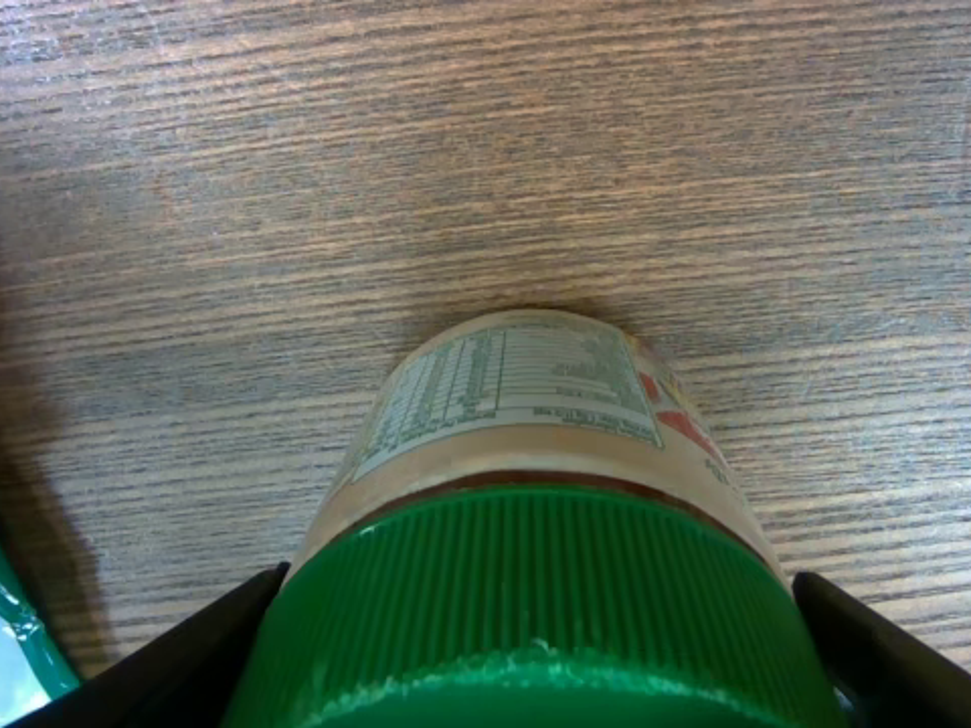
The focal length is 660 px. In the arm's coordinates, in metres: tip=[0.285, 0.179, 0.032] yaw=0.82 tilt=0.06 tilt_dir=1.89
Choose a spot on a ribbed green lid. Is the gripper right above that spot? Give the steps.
Ribbed green lid: at (539, 607)
Going straight down, the gripper lands at: (535, 454)
Gap right in the picture ≈ -0.001 m
Gap up in the picture ≈ 0.028 m, ignoring height (the point only appears below the landing spot because of the viewpoint)
Picture right, in the arm's axes = (cos(yaw), sin(yaw)) = (cos(0.82), sin(0.82)) = (0.682, 0.731)
Picture up, in the arm's axes = (-sin(yaw), cos(yaw)) = (-0.731, 0.682)
Move = gap right × picture right + gap up × picture up = -0.001 × (0.682, 0.731) + 0.028 × (-0.731, 0.682) = (-0.021, 0.018) m
New position = tip + move = (0.285, 0.179) + (-0.021, 0.018) = (0.264, 0.197) m
Length of the move = √((-0.021)² + 0.018²) = 0.028 m
Lined up (within 0.02 m)? 0.028 ≥ 0.02, so no
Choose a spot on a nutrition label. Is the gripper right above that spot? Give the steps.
Nutrition label: at (508, 395)
Going straight down, the gripper lands at: (535, 454)
Gap right in the picture ≈ -0.005 m
Gap up in the picture ≈ 0.031 m
Picture right, in the arm's axes = (cos(yaw), sin(yaw)) = (cos(0.82), sin(0.82)) = (0.682, 0.731)
Picture up, in the arm's axes = (-sin(yaw), cos(yaw)) = (-0.731, 0.682)
Move = gap right × picture right + gap up × picture up = -0.005 × (0.682, 0.731) + 0.031 × (-0.731, 0.682) = (-0.026, 0.017) m
New position = tip + move = (0.285, 0.179) + (-0.026, 0.017) = (0.259, 0.196) m
Length of the move = √((-0.026)² + 0.017²) = 0.031 m
Lined up (within 0.02 m)? 0.031 ≥ 0.02, so no
